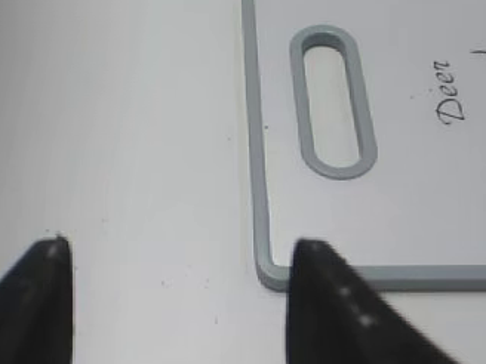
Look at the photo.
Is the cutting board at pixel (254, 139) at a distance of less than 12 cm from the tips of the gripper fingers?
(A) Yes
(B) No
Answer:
B
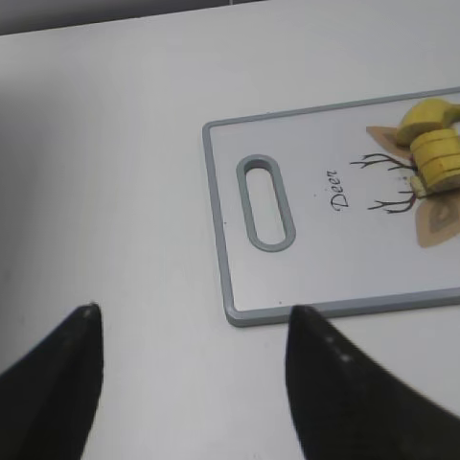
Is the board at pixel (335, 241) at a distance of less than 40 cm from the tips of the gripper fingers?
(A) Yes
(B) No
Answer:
A
